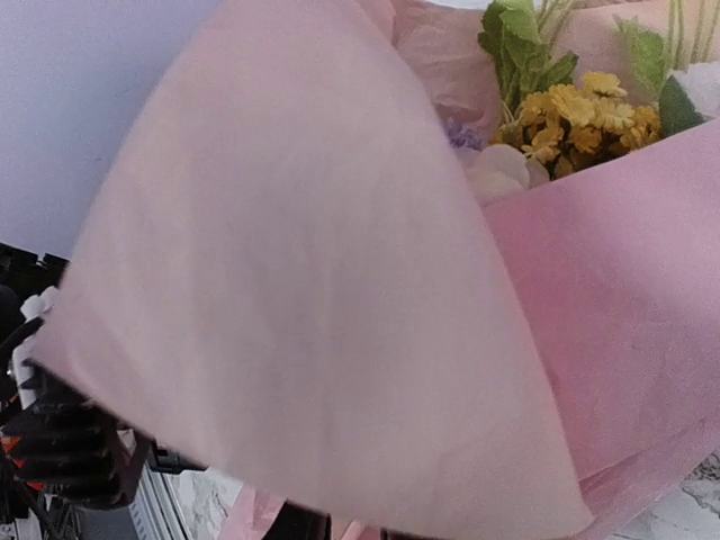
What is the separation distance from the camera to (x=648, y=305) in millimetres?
90

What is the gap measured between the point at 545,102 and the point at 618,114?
0.123ft

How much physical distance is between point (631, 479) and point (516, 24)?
0.25 metres

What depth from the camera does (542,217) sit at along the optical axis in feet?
0.35

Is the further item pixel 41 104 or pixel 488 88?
pixel 41 104

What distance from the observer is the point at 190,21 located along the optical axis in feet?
1.81

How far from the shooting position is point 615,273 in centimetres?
9.5

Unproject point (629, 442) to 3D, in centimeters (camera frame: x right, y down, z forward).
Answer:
(8.4, 5.3, 8.8)

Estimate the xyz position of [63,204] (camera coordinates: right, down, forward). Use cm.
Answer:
(-56.6, -12.5, 61.4)

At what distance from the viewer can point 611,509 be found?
4.22 inches

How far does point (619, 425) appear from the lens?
90 millimetres

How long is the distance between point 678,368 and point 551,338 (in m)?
0.04

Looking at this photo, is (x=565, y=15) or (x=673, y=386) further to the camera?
(x=565, y=15)

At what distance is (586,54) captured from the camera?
18.1 centimetres

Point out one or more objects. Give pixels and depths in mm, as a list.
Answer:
- flowers [578, 118]: 147 mm

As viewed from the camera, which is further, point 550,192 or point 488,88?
point 488,88

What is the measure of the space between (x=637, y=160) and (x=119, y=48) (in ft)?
2.39

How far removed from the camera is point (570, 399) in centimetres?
9.7
